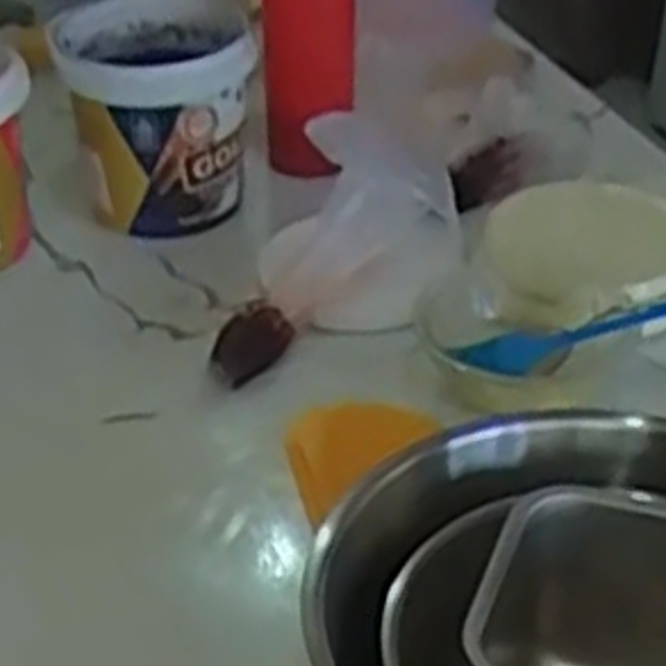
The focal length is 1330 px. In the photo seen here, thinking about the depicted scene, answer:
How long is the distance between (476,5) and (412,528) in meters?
0.63

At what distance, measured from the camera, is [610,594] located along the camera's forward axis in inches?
22.33

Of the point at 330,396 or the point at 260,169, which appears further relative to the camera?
the point at 260,169

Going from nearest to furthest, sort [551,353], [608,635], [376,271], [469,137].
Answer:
[608,635] < [551,353] < [376,271] < [469,137]

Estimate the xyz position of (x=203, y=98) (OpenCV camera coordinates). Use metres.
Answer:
(-0.082, -0.145, 0.855)

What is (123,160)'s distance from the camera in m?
0.88

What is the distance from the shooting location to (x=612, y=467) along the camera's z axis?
55.9 cm

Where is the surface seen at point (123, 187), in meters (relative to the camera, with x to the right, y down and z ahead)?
(-0.138, -0.095, 0.887)

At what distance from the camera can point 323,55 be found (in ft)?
3.06

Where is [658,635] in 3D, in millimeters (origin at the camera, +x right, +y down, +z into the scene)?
(140, 131, 571)

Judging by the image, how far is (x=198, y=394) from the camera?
773 millimetres

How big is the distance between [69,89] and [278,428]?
0.27 meters

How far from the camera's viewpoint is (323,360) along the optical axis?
0.79 metres

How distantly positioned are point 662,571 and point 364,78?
484 millimetres

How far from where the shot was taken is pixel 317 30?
91.8cm

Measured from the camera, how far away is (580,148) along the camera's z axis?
0.90 m

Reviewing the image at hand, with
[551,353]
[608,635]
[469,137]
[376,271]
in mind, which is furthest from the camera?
[469,137]

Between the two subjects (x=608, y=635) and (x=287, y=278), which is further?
(x=287, y=278)

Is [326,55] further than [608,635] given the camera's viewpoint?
Yes

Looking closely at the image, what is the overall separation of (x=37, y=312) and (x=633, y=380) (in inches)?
15.04

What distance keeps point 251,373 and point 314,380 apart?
0.04 metres

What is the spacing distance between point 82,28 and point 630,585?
0.54 metres

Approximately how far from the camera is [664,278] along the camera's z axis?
799 mm
